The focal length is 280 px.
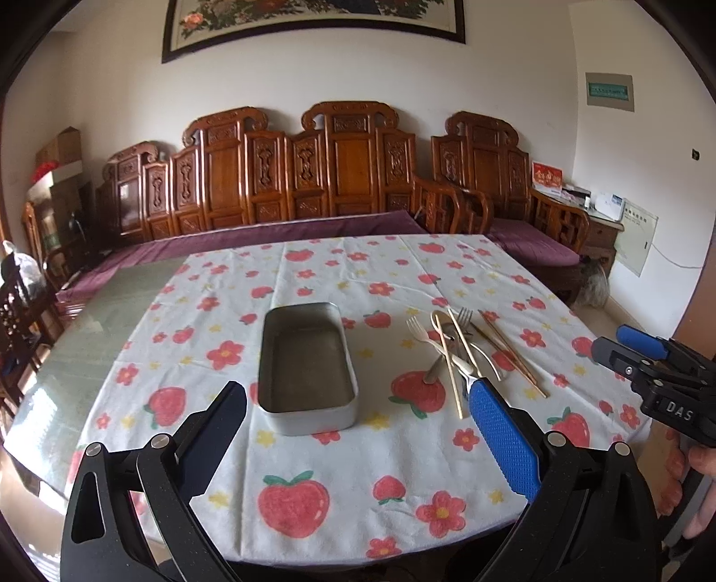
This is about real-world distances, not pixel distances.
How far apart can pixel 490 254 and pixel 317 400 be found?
0.675 metres

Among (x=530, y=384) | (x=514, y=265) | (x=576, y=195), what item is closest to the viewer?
(x=530, y=384)

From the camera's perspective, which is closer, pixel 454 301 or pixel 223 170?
pixel 454 301

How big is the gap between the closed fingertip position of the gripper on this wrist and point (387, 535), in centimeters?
21.7

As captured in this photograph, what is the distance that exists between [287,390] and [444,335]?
26.5cm

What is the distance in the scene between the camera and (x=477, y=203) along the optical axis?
3.409 ft

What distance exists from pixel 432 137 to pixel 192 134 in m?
1.362

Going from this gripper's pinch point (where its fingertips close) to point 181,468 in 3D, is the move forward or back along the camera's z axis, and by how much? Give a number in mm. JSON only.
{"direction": "back", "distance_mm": 73}

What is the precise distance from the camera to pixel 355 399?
30.1 cm

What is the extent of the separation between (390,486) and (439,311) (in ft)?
1.041

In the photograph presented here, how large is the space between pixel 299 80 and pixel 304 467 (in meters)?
1.639

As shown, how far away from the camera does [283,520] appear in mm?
217

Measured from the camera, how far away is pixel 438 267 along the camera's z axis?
26.83 inches

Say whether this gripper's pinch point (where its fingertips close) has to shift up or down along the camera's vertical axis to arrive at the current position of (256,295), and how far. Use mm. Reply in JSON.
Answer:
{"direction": "up", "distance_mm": 54}

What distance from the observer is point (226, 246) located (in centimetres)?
110.4

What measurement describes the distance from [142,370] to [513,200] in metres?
1.908

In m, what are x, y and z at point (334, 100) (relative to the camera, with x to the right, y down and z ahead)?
(-0.127, -1.100, 1.179)

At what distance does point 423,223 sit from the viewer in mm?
1280

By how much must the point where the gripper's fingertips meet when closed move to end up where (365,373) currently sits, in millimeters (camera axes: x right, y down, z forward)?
(12, 67, 268)

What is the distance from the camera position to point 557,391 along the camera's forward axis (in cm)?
34.3

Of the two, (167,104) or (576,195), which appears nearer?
(167,104)

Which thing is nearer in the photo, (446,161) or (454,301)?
(454,301)

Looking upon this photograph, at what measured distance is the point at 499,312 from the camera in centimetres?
51.9

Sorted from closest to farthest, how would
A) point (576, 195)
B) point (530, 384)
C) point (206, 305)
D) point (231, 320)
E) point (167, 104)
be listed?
point (530, 384)
point (231, 320)
point (206, 305)
point (167, 104)
point (576, 195)

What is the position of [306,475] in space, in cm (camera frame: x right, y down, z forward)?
(-5.8, 19.4, 26.7)

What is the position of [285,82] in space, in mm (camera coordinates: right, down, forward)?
(-388, -1199, 1090)

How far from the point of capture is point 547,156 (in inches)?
54.72
